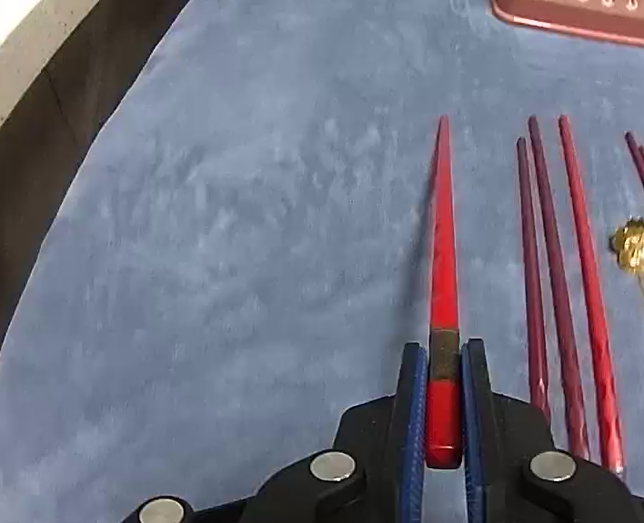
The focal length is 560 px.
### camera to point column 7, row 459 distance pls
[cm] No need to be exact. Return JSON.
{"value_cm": 21}

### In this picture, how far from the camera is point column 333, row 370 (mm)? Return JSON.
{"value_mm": 228}

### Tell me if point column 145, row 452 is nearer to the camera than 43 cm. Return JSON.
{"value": true}

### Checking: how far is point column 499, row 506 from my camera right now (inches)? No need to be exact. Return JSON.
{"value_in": 3}

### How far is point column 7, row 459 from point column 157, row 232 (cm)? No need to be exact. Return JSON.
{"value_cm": 13}

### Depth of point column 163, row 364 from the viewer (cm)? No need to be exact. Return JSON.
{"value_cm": 23}

